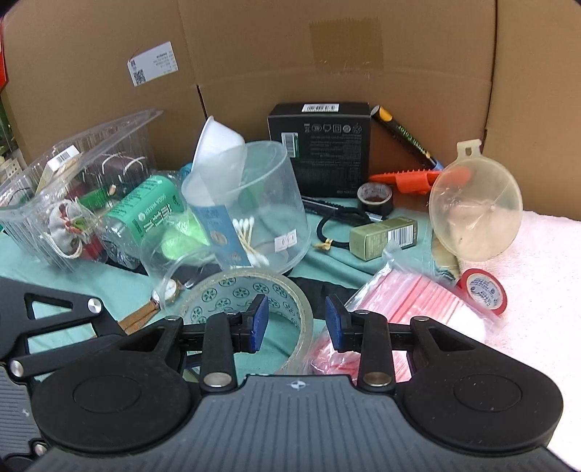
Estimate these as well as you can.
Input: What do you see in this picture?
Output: A black gripper is in front of a cluttered pile of items, including clear plastic containers, a black box, a pink and white package and a roll of tape, with cardboard behind them.
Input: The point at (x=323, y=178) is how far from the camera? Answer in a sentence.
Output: The scene depth at the point at (x=323, y=178) is 28.2 centimetres.
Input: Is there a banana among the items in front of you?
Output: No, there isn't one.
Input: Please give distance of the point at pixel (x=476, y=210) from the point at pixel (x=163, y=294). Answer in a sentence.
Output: distance from the point at pixel (x=476, y=210) to the point at pixel (x=163, y=294) is roughly 28.7 centimetres
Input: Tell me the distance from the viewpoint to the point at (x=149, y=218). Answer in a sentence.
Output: Along the camera's viewing axis, the point at (x=149, y=218) is 24.1 centimetres out.
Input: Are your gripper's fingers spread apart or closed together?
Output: They are spread apart.
